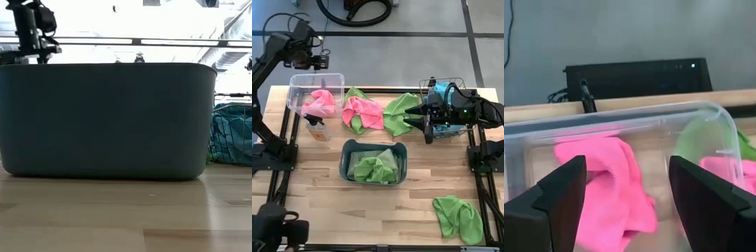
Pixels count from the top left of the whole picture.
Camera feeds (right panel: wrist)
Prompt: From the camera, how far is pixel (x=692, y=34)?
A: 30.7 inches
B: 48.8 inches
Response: B

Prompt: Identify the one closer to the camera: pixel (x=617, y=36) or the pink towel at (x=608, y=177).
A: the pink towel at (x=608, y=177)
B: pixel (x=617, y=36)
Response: A

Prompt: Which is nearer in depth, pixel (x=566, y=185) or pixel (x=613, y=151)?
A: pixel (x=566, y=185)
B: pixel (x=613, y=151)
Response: A

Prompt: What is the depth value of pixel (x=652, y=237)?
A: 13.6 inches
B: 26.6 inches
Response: A

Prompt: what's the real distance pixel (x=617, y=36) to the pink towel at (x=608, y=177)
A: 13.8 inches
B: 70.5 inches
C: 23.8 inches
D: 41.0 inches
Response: D

